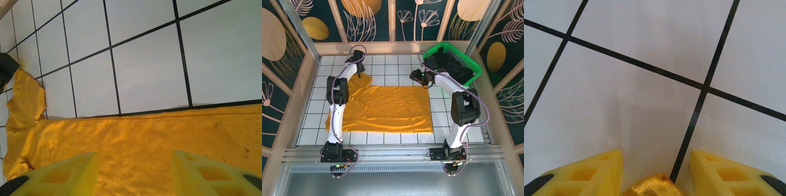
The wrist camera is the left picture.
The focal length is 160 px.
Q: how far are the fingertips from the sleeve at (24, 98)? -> About 396 millimetres from the sleeve at (24, 98).
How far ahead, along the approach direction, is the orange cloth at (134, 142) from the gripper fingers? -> 101 millimetres more.
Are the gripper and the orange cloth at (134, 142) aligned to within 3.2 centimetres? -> No
